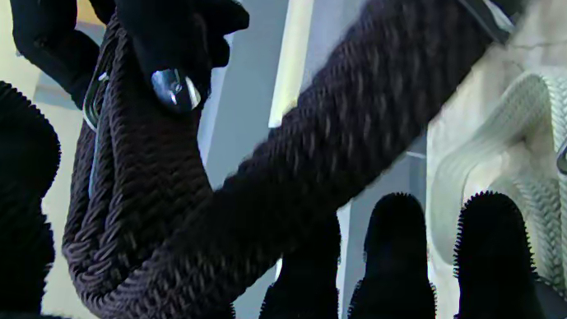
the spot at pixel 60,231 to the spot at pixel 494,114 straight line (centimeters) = 36.4
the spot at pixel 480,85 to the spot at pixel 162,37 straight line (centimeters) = 33.7
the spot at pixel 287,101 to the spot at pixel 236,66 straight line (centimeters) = 6.8
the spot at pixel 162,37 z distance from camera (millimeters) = 139
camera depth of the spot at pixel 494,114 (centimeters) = 29.7
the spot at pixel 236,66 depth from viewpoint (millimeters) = 490
